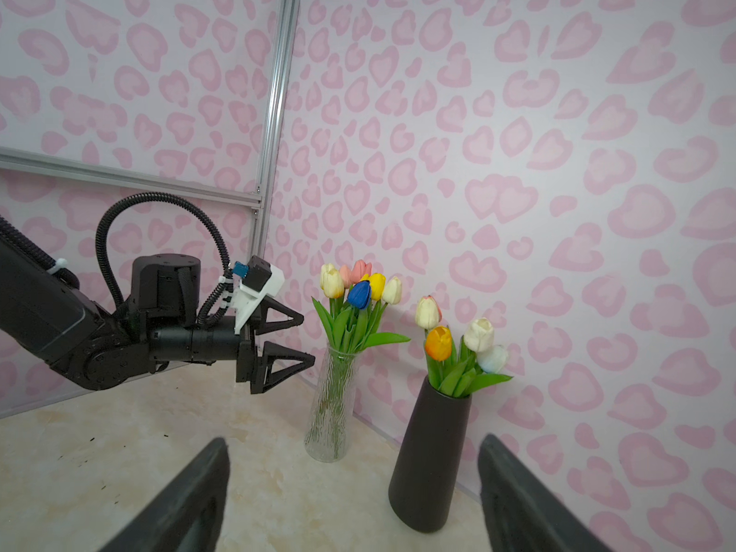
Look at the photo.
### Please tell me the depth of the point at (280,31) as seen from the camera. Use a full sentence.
From where the picture was taken, the point at (280,31) is about 0.776 m away.

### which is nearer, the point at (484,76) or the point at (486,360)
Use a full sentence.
Of the point at (484,76) and the point at (486,360), nearest the camera position is the point at (486,360).

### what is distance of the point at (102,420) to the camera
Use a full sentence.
The point at (102,420) lies at roughly 0.517 m from the camera.

